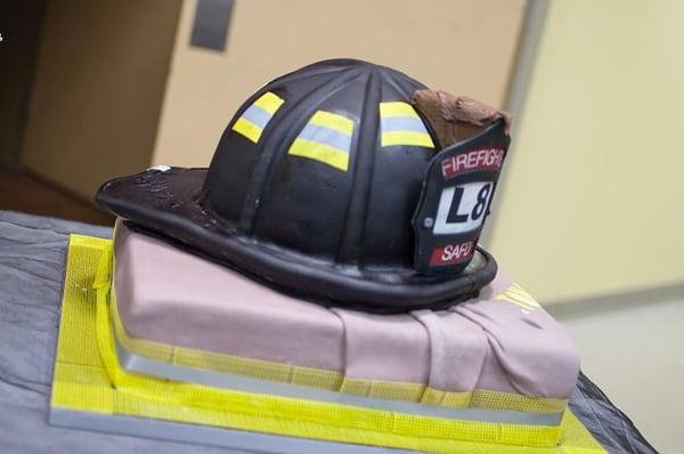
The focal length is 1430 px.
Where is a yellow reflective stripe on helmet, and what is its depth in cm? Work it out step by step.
Position in the image: (325, 139)
Endpoints: (290, 147), (352, 134)
Size in pixels = √((352 - 290)² + (147 - 134)²) = 63 px
Physical size ≈ 5.6 cm
Depth = focal length × physical size / size in pixels = 1430 × 5.6 / 63 = 127.1 cm
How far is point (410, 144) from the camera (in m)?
1.264
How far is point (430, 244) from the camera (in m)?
1.257
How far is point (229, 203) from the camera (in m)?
1.280
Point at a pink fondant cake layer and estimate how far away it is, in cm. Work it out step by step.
Position in the image: (340, 335)
Endpoints: (114, 288), (576, 366)
Size in pixels = √((576 - 114)² + (366 - 288)²) = 469 px
Physical size ≈ 40.5 cm
Depth = focal length × physical size / size in pixels = 1430 × 40.5 / 469 = 123.5 cm
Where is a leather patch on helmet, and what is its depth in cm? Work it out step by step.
Position in the image: (457, 201)
Endpoints: (428, 274), (499, 120)
Size in pixels = √((499 - 428)² + (274 - 120)²) = 170 px
Physical size ≈ 15.0 cm
Depth = focal length × physical size / size in pixels = 1430 × 15.0 / 170 = 126.2 cm
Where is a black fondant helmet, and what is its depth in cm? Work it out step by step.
Position in the image: (330, 193)
Endpoints: (107, 183), (487, 207)
Size in pixels = √((487 - 107)² + (207 - 183)²) = 381 px
Physical size ≈ 33.6 cm
Depth = focal length × physical size / size in pixels = 1430 × 33.6 / 381 = 126.1 cm
